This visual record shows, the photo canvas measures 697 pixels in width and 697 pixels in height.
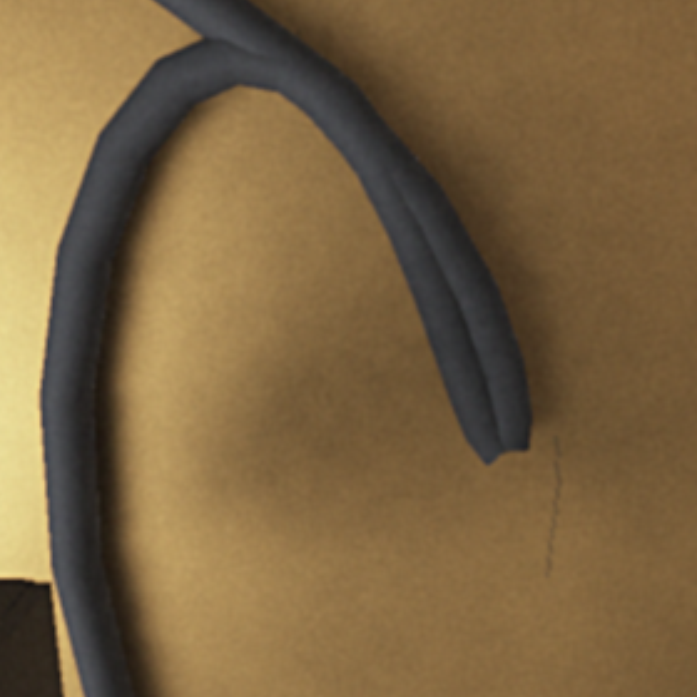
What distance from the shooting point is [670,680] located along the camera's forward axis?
14.4 centimetres

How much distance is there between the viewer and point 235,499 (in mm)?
139

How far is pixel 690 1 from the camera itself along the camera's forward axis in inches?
4.58

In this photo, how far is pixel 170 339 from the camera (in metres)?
0.133

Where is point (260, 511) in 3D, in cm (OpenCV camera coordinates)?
(-1.3, 2.4, 13.9)

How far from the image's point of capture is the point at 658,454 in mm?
133

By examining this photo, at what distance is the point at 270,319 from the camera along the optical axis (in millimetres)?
131

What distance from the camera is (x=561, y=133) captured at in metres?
0.122

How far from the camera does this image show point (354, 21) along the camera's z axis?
12.0 cm

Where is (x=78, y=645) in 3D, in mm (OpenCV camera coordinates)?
(-39, 43, 140)

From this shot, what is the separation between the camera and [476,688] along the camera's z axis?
146 millimetres
